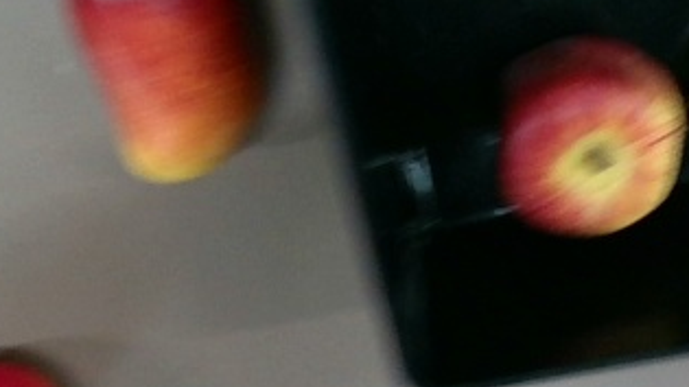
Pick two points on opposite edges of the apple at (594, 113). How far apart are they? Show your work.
Physical size ≈ 7.3 cm
Edges: (584, 234), (601, 38)
Size in the image = sqrt((601 - 584)^2 + (234 - 38)^2) = 197 px
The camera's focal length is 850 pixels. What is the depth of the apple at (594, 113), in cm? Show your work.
Depth = focal length * physical size / size in the image = 850 * 7.3 / 197 = 31.5 cm
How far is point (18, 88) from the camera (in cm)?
35.4
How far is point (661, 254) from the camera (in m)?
0.336
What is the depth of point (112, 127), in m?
0.363
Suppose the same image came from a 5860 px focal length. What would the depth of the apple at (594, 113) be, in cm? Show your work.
Depth = focal length * physical size / size in the image = 5860 * 7.3 / 197 = 217.1 cm
